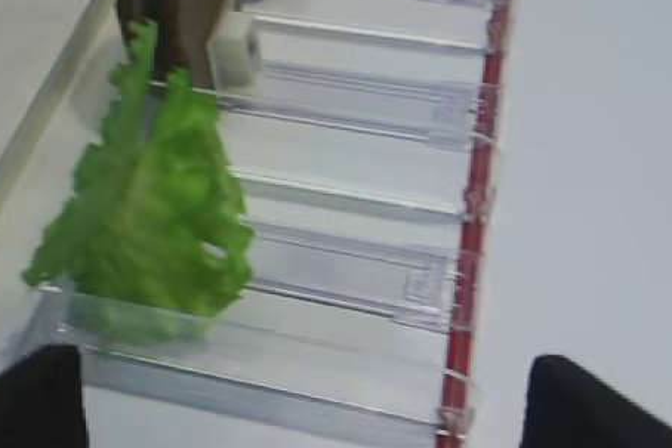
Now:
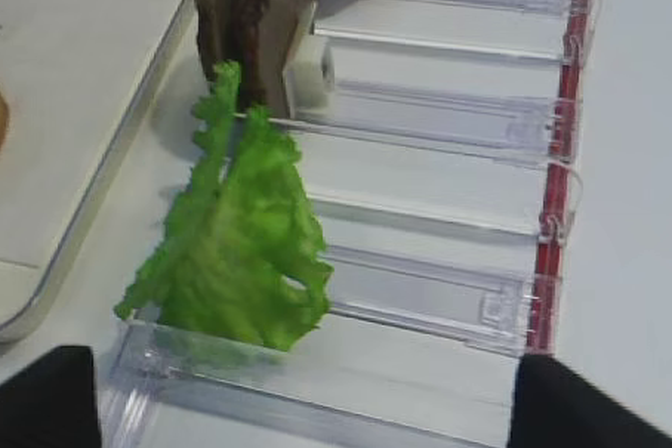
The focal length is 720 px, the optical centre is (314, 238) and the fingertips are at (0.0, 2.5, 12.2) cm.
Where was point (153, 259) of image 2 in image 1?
[62, 216]
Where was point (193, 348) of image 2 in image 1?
[110, 324]
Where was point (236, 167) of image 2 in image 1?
[153, 132]
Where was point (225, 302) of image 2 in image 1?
[143, 273]
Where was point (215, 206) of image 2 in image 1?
[132, 174]
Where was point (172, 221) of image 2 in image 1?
[83, 173]
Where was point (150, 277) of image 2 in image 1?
[59, 235]
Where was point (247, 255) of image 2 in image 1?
[165, 220]
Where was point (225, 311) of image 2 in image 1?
[143, 283]
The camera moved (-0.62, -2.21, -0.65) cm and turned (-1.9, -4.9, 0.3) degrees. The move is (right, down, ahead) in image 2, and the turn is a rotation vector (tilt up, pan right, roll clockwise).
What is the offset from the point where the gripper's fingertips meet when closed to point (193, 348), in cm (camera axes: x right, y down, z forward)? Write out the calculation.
Same point in image 1: (110, 324)
Lens distortion: small
Corrected for the turn = (110, 324) rotated by (1.9, 4.9, -0.3) degrees = (176, 299)
Disparity in y = 299 - 348 = -49 px
Pixels from centre = 299 - 238 = 61 px
Depth = (focal length * move down - pixels from centre * move ahead) / disparity = (720 * (-2.21) - 61 * (-0.65)) / (-49) = (-1591.2 - (-39.65)) / (-49) = -1551.55 / (-49) = 31.7 cm
Right of the camera = (x - centre x) * depth / focal length = (193 - 314) * 31.7 / 720 = -5.3 cm
Down from the camera = (y - centre y) * depth / focal length = (348 - 238) * 31.7 / 720 = 4.8 cm
From the fingertips = (right, down, depth) - fingertips = (-5.3, 4.8, 31.7) - (0.0, 2.5, 12.2) = (-5.3, 2.3, 19.5) cm
Between the fingers? no
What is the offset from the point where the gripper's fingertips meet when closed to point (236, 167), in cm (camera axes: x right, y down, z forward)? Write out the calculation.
Same point in image 1: (153, 132)
Lens distortion: small
Corrected for the turn = (153, 132) rotated by (1.9, 4.9, -0.3) degrees = (215, 110)
Disparity in y = 110 - 167 = -57 px
Pixels from centre = 110 - 238 = -128 px
Depth = (focal length * move down - pixels from centre * move ahead) / disparity = (720 * (-2.21) - (-128) * (-0.65)) / (-57) = (-1591.2 - 83.2) / (-57) = -1674.4 / (-57) = 29.4 cm
Right of the camera = (x - centre x) * depth / focal length = (236 - 314) * 29.4 / 720 = -3.2 cm
Down from the camera = (y - centre y) * depth / focal length = (167 - 238) * 29.4 / 720 = -2.9 cm
From the fingertips = (right, down, depth) - fingertips = (-3.2, -2.9, 29.4) - (0.0, 2.5, 12.2) = (-3.2, -5.4, 17.2) cm
Between the fingers? no
